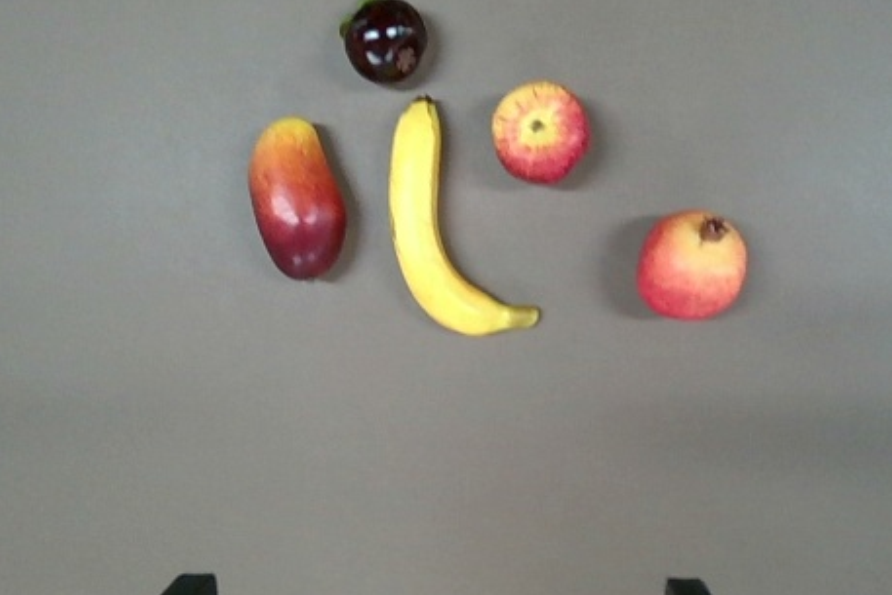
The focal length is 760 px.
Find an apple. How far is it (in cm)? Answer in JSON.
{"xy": [691, 256], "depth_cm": 51.4}
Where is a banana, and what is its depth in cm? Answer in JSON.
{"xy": [440, 289], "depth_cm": 57.2}
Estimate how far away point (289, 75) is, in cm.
59.5
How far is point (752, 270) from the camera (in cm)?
58.3
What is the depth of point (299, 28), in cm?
58.9
